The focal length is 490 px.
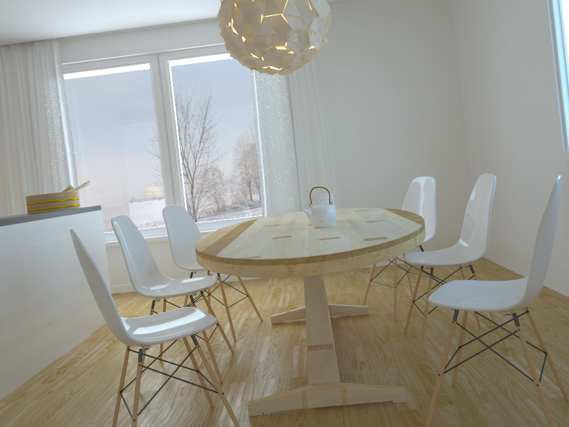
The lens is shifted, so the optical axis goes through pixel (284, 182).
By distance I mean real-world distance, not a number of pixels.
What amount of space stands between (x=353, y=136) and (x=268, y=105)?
92cm

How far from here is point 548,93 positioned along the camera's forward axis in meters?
3.25

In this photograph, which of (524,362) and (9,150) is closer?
(524,362)

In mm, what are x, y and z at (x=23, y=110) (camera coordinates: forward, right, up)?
(5134, -2723, 746)

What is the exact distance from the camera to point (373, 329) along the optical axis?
10.1ft

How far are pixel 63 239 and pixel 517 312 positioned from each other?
3062mm

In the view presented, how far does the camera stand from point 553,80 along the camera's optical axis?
10.1 feet

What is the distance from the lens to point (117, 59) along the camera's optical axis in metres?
5.20

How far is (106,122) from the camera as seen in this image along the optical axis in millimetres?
5252

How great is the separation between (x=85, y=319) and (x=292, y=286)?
1788 millimetres

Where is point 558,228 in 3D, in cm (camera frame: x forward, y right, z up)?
(332, 185, -31)

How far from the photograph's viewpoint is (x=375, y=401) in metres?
2.08

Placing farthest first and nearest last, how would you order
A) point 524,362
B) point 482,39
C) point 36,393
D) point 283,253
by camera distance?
point 482,39 > point 36,393 > point 524,362 > point 283,253

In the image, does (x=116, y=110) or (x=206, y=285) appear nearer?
(x=206, y=285)

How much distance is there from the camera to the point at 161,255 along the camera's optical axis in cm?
515

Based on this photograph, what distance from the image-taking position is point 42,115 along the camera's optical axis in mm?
5114

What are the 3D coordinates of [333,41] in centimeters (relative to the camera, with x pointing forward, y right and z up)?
(504, 50, 144)

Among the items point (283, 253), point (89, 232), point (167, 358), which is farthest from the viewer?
point (89, 232)

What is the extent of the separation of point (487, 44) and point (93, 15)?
354cm

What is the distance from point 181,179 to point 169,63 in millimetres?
1237

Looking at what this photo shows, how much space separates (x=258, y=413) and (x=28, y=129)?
4233 mm

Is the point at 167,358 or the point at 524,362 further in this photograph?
the point at 167,358

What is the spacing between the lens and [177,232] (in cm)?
349
